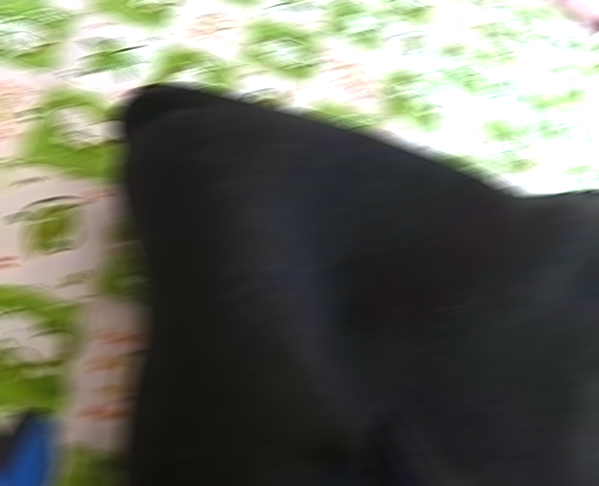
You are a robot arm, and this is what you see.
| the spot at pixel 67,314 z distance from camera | 6.6 inches |
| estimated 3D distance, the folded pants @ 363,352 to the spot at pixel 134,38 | 7.4 inches |
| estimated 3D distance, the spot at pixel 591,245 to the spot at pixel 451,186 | 2.4 inches |
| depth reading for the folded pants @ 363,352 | 5.5 inches |
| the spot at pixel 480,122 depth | 13.5 inches |
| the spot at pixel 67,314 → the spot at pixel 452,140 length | 9.3 inches |
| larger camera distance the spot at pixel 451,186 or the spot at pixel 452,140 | the spot at pixel 452,140 |
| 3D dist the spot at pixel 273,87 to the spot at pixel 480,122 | 5.8 inches |
